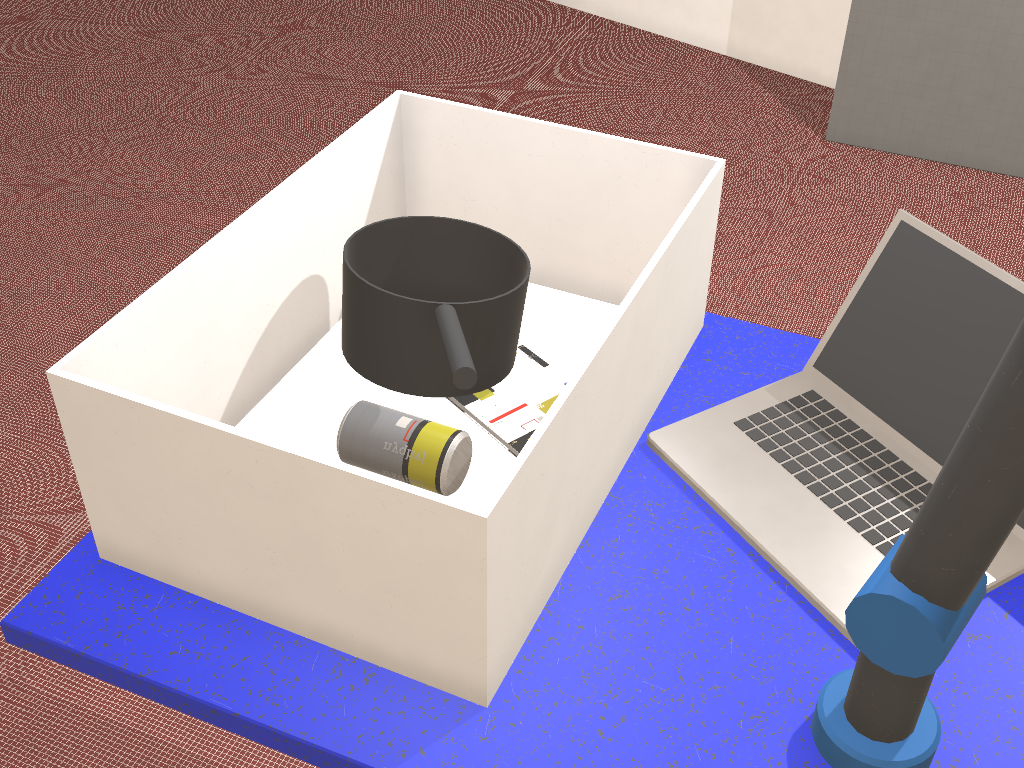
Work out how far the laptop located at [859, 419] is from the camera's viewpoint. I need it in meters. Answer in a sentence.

The depth is 1.268 metres.

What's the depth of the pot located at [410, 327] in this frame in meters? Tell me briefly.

Looks like 1.207 metres.

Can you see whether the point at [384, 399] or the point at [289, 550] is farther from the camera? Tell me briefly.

Looks like the point at [384, 399].

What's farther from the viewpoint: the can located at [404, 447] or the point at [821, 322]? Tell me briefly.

Probably the point at [821, 322].

